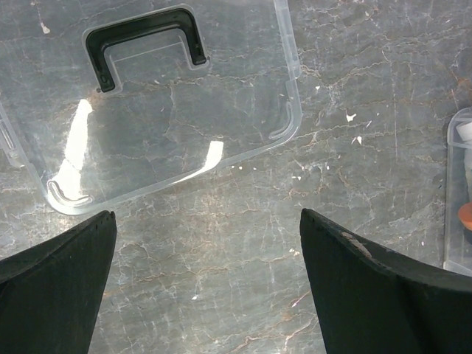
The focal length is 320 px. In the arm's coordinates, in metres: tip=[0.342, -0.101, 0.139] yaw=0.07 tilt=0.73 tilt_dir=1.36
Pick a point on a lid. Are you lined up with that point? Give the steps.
Lid: at (137, 92)
Where the gripper would land if lowered straight down: (171, 172)
Error right in the picture ≈ -0.027 m
Error up in the picture ≈ 0.065 m
Picture right, in the arm's axes = (cos(yaw), sin(yaw)) = (cos(0.07), sin(0.07)) = (0.998, 0.070)
Picture up, in the arm's axes = (-sin(yaw), cos(yaw)) = (-0.070, 0.998)
Move = error right × picture right + error up × picture up = -0.027 × (0.998, 0.070) + 0.065 × (-0.070, 0.998) = (-0.031, 0.063) m
New position = tip + move = (0.342, -0.101) + (-0.031, 0.063) = (0.311, -0.038) m
Length of the move = √((-0.031)² + 0.063²) = 0.070 m
Lined up (within 0.02 m)? 0.070 ≥ 0.02, so no
